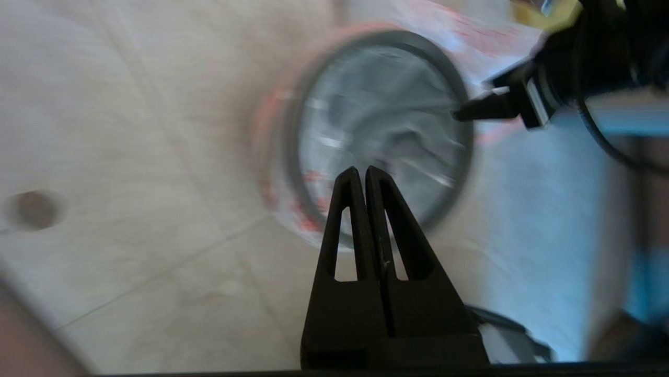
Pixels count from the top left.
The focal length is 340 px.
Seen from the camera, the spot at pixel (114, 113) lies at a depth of 534 mm.
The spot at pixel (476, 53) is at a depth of 572 mm.
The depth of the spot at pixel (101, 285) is 565 mm.
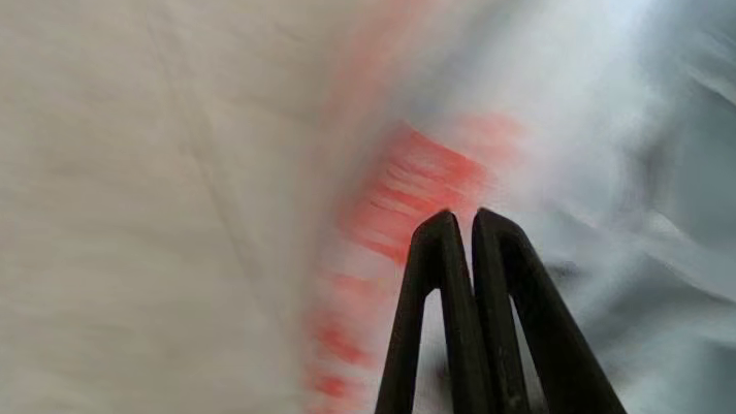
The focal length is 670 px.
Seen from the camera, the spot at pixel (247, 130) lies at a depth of 482 mm.
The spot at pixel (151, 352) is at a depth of 499 mm.
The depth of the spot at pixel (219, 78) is 476 mm.
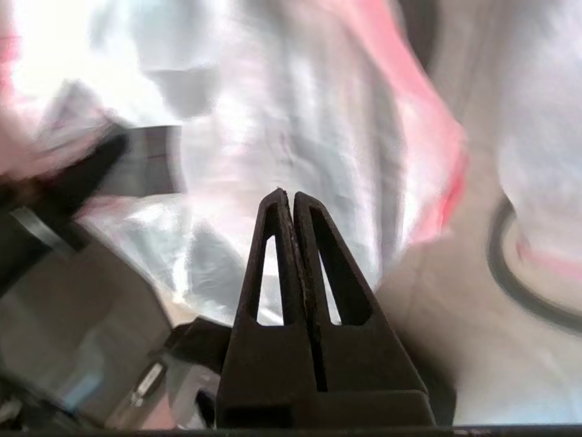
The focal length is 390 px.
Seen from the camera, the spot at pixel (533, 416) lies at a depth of 648 mm.
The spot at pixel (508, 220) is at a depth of 427 mm.
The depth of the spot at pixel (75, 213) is 272 mm.
